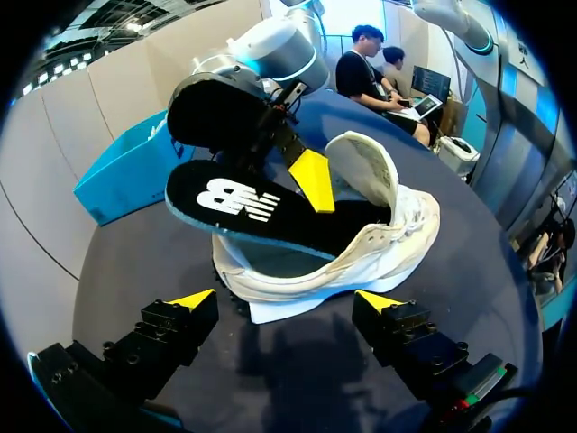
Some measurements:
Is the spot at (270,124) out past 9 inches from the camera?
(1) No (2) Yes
(1)
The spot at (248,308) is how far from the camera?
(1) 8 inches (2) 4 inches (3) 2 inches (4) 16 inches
(1)
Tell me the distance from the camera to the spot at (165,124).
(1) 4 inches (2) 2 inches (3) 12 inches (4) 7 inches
(3)
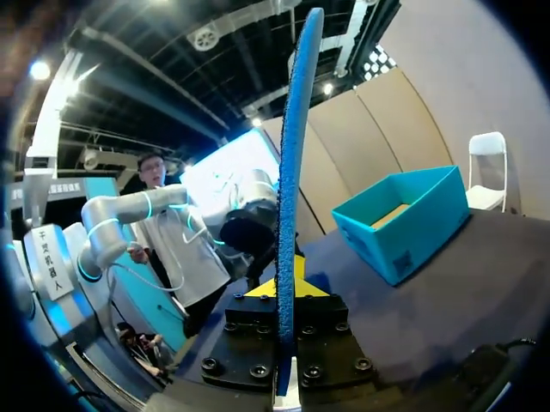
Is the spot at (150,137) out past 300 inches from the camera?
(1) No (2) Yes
(1)
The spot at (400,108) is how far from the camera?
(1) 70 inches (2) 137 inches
(1)
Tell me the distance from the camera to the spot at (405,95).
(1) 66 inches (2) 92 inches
(1)
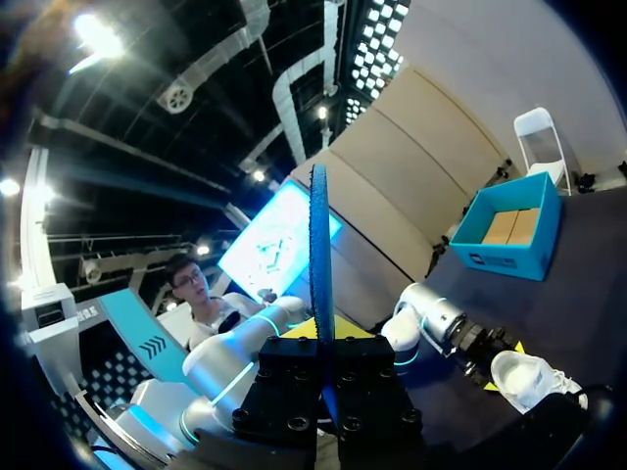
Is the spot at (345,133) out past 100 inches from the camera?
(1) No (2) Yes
(1)
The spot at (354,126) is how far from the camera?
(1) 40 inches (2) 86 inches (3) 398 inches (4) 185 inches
(2)
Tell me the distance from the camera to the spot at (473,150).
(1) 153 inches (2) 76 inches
(2)
